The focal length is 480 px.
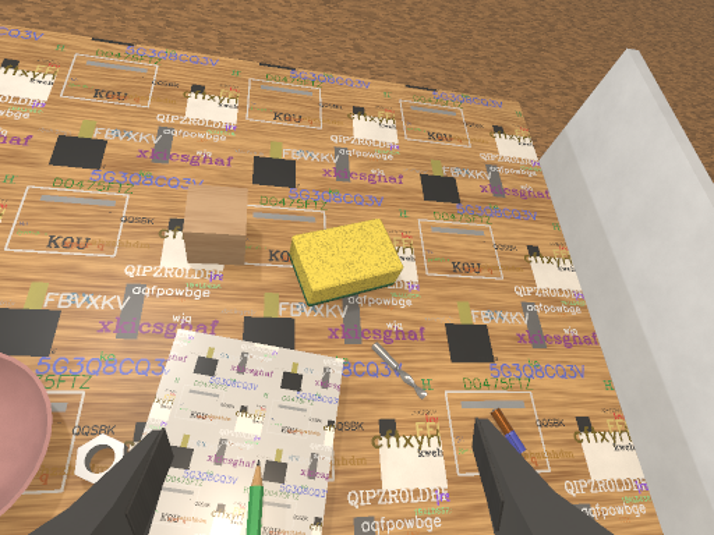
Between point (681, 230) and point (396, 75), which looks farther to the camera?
point (396, 75)

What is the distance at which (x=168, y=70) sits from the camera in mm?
605

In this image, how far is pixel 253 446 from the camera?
1.253 ft

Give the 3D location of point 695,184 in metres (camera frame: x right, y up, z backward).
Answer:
(0.399, 0.098, -0.563)

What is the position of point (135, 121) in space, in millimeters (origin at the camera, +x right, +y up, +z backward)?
(-256, 169, -553)

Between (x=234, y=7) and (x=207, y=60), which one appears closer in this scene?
(x=207, y=60)

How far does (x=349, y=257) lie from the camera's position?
478 mm

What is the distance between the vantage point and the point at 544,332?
1.742ft

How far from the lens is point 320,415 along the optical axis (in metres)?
0.406

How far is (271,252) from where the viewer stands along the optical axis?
50.5 centimetres

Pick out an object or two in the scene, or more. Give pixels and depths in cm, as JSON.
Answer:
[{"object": "book", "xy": [240, 427], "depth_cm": 38.7}, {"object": "battery", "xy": [508, 429], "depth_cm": 45.3}, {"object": "pencil", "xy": [255, 503], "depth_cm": 35.3}, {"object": "nut", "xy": [89, 453], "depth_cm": 36.7}, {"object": "sponge", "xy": [343, 261], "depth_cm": 47.4}, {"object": "block", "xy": [215, 225], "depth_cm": 44.2}]

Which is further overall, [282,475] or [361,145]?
[361,145]

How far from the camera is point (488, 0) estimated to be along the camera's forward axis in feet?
7.633

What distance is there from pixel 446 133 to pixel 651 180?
274 mm

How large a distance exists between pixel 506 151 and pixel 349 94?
0.771 feet

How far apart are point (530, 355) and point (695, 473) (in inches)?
9.60

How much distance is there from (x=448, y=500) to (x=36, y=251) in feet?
1.447

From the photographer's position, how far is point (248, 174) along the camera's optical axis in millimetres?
550
